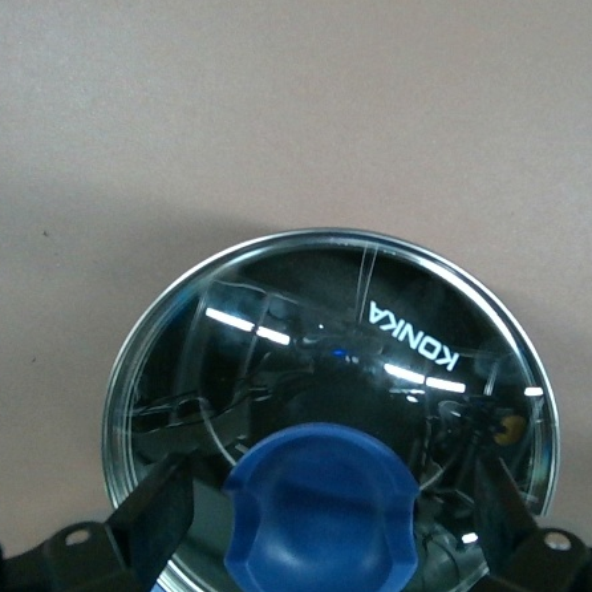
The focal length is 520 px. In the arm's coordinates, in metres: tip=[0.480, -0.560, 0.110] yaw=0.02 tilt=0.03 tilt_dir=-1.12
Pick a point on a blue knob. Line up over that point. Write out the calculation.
Blue knob: at (320, 513)
Where the gripper would land: (334, 489)
Gap right in the image ~ -0.003 m
Gap up in the image ~ 0.000 m
Image right, in the arm's axes = (cos(yaw), sin(yaw)) = (cos(0.02), sin(0.02)) = (1.000, 0.020)
Image up, in the arm's axes = (-sin(yaw), cos(yaw)) = (-0.020, 1.000)
Move = gap right * image right + gap up * image up = -0.003 * (1.000, 0.020) + 0.000 * (-0.020, 1.000) = (-0.003, 0.000) m
New position = tip + move = (0.480, -0.560) + (-0.003, 0.000) = (0.477, -0.560) m
Distance to move = sqrt((-0.003)**2 + 0.000**2) = 0.003 m
Lined up already (within 0.02 m)? 0.003 < 0.02, so yes
